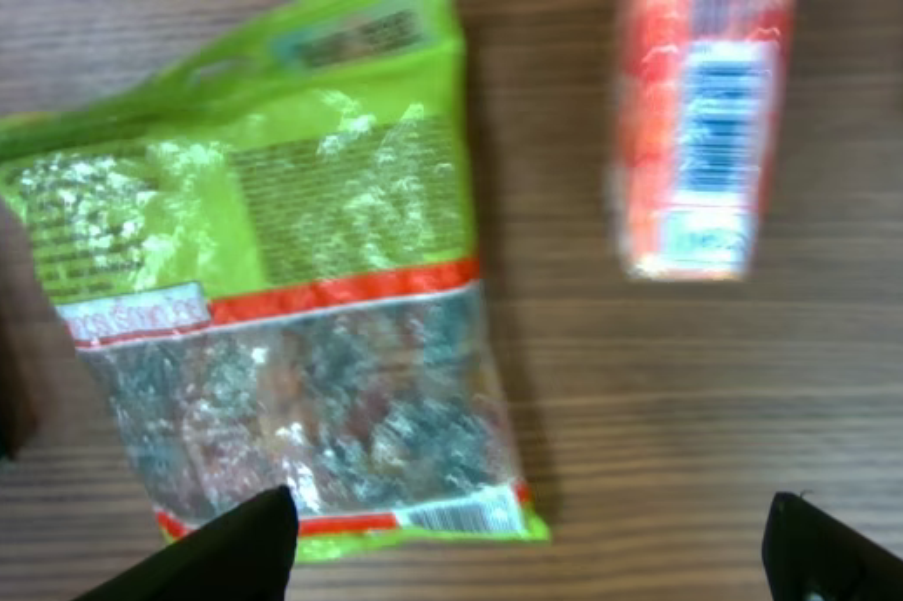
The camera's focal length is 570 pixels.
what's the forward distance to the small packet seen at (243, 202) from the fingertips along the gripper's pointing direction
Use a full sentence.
The along-axis distance from the fingertips to the small packet seen at (243, 202) works out to 82 mm.

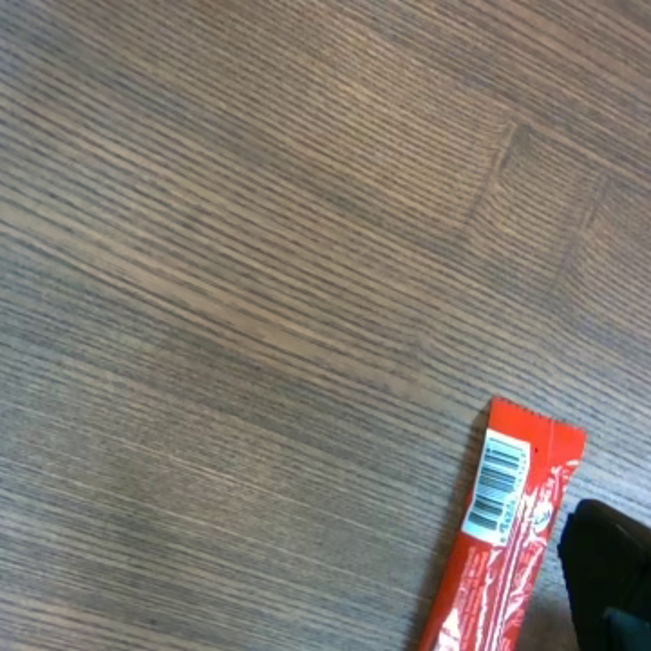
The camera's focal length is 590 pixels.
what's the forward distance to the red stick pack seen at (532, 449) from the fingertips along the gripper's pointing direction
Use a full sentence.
The along-axis distance from the fingertips to the red stick pack seen at (532, 449) works out to 77 mm.

